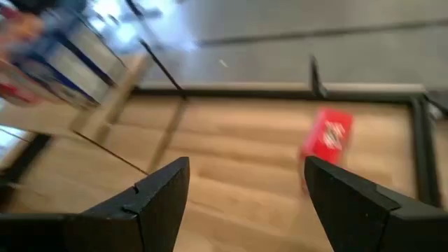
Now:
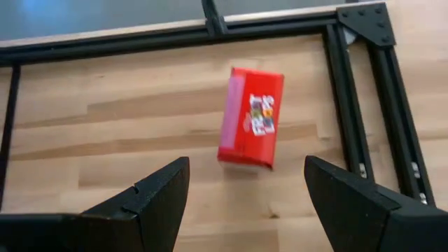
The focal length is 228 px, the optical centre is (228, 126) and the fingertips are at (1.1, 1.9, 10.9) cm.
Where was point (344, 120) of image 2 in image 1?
[420, 176]
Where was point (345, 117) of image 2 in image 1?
[421, 174]
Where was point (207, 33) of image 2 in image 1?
[310, 94]
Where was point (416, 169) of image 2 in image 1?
out of view
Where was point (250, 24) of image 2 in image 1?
[345, 93]
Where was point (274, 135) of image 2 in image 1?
[340, 153]
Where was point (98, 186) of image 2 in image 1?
[210, 178]
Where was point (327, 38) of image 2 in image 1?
[413, 111]
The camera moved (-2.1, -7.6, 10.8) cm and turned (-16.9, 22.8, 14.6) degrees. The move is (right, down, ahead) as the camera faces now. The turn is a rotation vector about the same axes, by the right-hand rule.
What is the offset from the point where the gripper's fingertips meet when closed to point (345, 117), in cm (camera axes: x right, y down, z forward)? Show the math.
Match in image 1: (421, 174)
Lens distortion: small
With the camera's turn undone = (421, 174) rotated by (16.9, -22.8, -14.6) degrees = (298, 73)
Parallax in x = 298 - 345 = -47 px
Pixels from centre = 298 - 228 = 70 px
Depth = (focal length * move right - pixels from centre * move ahead) / parallax = (228 * (-2.1) - 70 * 10.8) / (-47) = (-478.8 - 756) / (-47) = -1234.8 / (-47) = 26.3 cm
Right of the camera = (x - centre x) * depth / focal length = (345 - 228) * 26.3 / 228 = 13.5 cm
Down from the camera = (y - centre y) * depth / focal length = (117 - 126) * 26.3 / 228 = -1.0 cm
Offset = (right, down, depth) - fingertips = (13.5, -1.0, 26.3) - (1.1, 1.9, 10.9) = (12.4, -2.9, 15.4) cm
Would closing now pinch that exact spot? no
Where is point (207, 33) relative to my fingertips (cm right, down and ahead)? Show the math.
Match in image 1: (310, 94)
Lens distortion: small, but the shift is too small to rely on once the turn is undone
Depth by eye: about 30.5 cm
Right of the camera = (x - centre x) * depth / focal length = (207 - 228) * 30.5 / 228 = -2.8 cm
Down from the camera = (y - centre y) * depth / focal length = (33 - 126) * 30.5 / 228 = -12.4 cm
Offset = (right, down, depth) - fingertips = (-2.8, -12.4, 30.5) - (1.1, 1.9, 10.9) = (-3.9, -14.3, 19.6) cm
Would closing now pinch that exact spot? no
